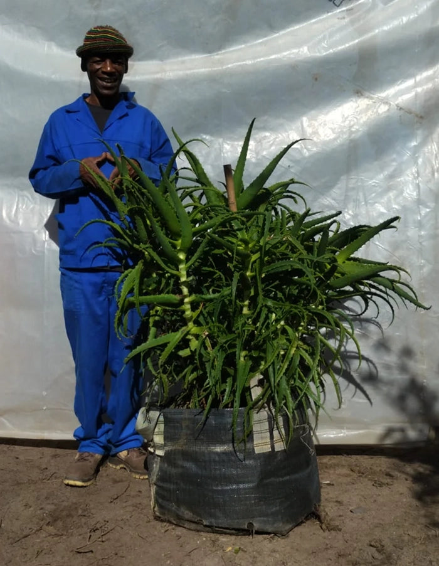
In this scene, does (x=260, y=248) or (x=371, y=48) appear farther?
(x=371, y=48)

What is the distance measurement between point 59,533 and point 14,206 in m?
1.51

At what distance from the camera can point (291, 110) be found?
3229mm

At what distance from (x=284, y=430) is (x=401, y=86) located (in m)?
1.60

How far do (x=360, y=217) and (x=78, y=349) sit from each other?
4.42ft

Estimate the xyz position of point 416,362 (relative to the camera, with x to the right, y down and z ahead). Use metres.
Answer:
(0.87, 0.35, 3.23)

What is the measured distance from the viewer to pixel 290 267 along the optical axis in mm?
2338

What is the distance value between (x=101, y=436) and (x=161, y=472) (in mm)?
604

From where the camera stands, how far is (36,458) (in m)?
3.41

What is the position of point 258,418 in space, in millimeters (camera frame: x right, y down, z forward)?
(131, 460, 2475)

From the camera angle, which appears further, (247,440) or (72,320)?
(72,320)

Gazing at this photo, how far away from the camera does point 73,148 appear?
294 centimetres

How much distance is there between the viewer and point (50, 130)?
117 inches

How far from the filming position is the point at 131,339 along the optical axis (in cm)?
296

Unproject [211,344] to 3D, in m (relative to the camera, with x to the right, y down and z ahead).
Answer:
(-0.03, 0.21, 2.46)

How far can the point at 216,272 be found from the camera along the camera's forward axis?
8.17 ft

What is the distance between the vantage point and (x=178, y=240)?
96.1 inches

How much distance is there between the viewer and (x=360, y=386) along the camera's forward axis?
3.26 m

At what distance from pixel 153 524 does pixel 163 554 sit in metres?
0.21

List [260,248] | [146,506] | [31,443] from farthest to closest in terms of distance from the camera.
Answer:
[31,443]
[146,506]
[260,248]

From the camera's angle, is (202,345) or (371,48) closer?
(202,345)

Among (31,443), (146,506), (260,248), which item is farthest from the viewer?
(31,443)

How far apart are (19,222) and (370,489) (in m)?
1.95
